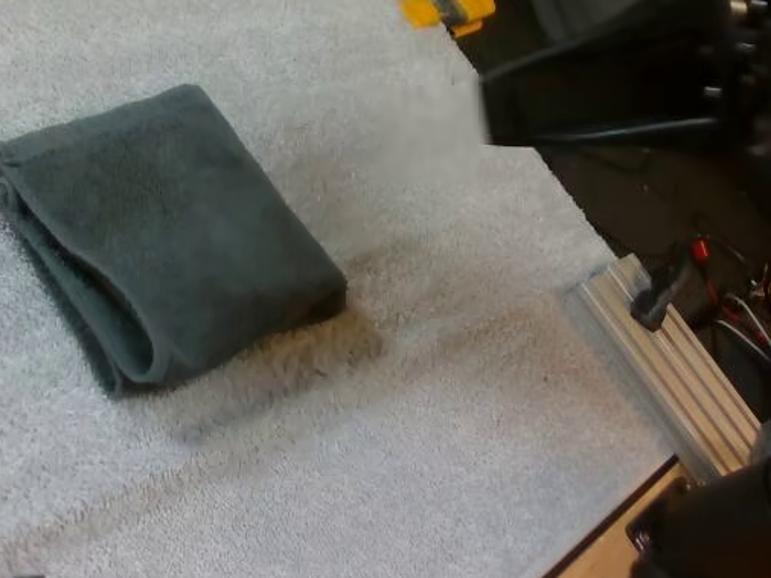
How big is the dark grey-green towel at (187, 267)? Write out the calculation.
Actual size ≈ 13.6 cm
Endpoints: (96, 116), (238, 351)
Size in pixels = √((238 - 96)² + (351 - 116)²) = 275 px
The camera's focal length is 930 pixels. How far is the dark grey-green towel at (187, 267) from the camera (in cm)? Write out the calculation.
Distance = focal length × actual size / size in pixels = 930 × 13.6 / 275 = 46.0 cm
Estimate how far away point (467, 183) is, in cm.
60.0
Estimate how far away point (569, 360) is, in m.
0.558
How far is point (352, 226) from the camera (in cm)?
52.0
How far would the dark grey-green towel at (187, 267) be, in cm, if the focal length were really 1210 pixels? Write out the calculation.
Distance = focal length × actual size / size in pixels = 1210 × 13.6 / 275 = 59.8 cm
